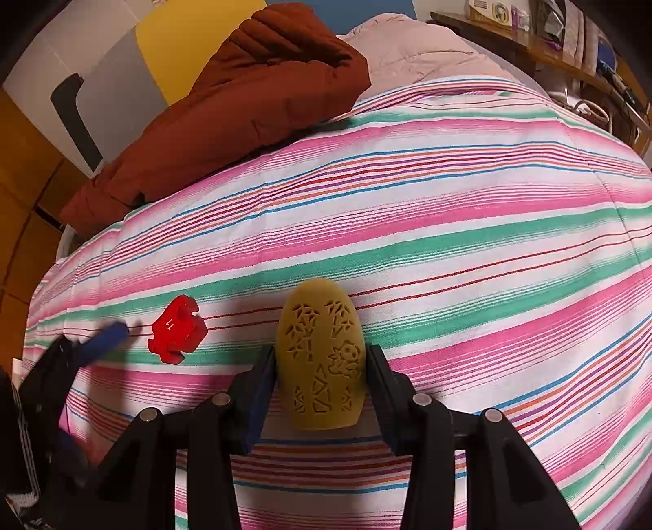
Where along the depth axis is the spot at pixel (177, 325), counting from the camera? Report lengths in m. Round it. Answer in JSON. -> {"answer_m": 0.14}
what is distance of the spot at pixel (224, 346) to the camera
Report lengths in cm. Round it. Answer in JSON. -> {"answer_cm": 14}
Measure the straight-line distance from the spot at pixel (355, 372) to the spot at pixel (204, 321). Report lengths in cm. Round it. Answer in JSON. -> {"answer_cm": 11}
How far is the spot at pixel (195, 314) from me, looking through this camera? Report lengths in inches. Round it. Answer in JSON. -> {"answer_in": 6}
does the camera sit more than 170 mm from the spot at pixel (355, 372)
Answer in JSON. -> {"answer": false}
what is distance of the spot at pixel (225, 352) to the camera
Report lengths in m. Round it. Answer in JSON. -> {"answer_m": 0.14}
